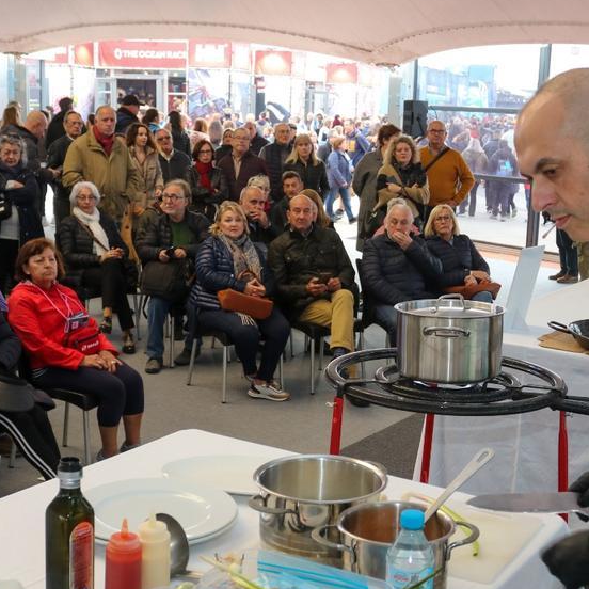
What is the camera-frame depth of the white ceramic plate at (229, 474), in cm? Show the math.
Edges: (163, 471), (281, 457)
Actual size parallel to the image plane ≈ 23.4 cm
Size in pixels = sqrt((281 - 163)^2 + (471 - 457)^2) = 119 px
Focal length ≈ 1010 px
Depth = focal length * actual size / size in pixels = 1010 * 23.4 / 119 = 198.6 cm
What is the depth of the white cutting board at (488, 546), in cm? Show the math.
Edges: (402, 497), (541, 524)
Actual size parallel to the image plane ≈ 25.0 cm
Size in pixels = sqrt((541 - 402)^2 + (524 - 497)^2) = 142 px
Depth = focal length * actual size / size in pixels = 1010 * 25.0 / 142 = 177.8 cm
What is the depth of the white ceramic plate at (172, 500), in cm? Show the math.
Edges: (92, 508), (237, 509)
Actual size parallel to the image plane ≈ 25.3 cm
Size in pixels = sqrt((237 - 92)^2 + (509 - 508)^2) = 145 px
Depth = focal length * actual size / size in pixels = 1010 * 25.3 / 145 = 176.2 cm
